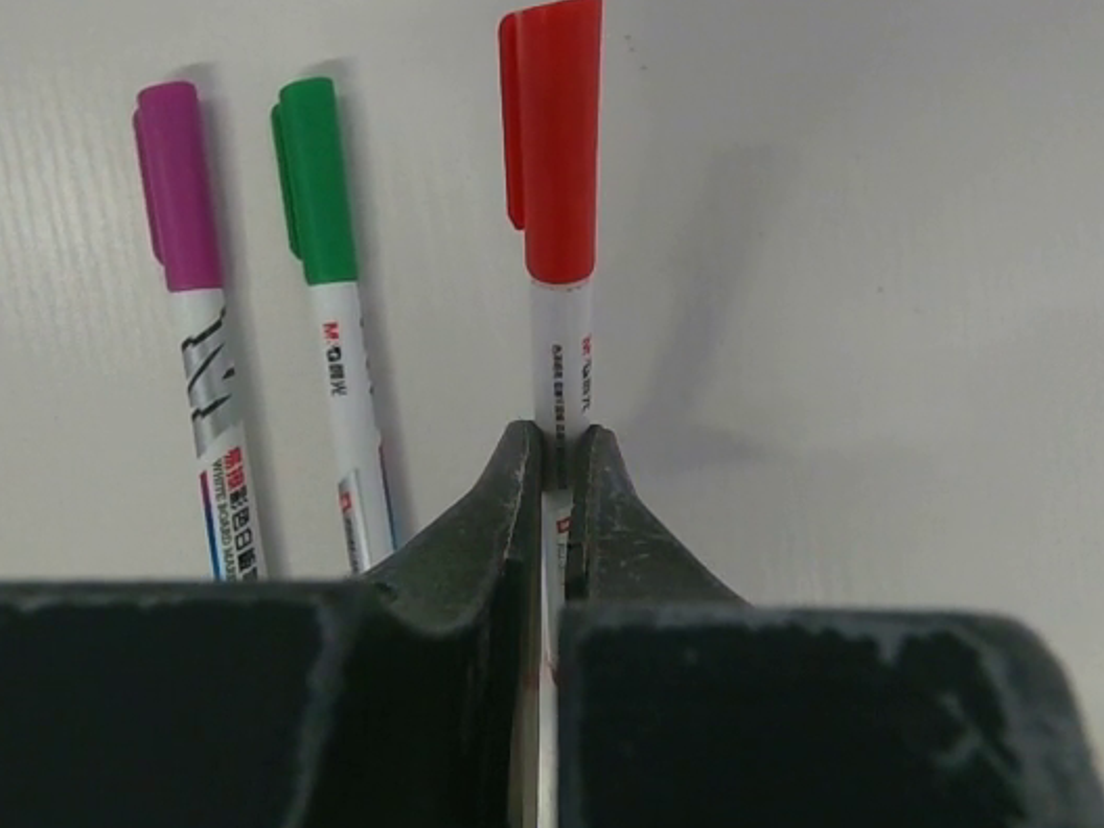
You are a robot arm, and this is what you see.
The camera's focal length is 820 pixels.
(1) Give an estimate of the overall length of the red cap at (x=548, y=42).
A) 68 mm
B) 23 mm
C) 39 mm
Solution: C
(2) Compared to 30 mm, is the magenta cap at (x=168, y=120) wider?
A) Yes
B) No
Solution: B
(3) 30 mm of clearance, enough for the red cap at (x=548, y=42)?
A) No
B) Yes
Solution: B
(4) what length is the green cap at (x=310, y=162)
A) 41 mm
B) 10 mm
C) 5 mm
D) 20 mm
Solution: A
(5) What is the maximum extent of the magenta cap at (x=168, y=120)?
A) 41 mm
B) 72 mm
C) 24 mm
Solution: A
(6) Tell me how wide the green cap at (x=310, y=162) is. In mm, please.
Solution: 14 mm
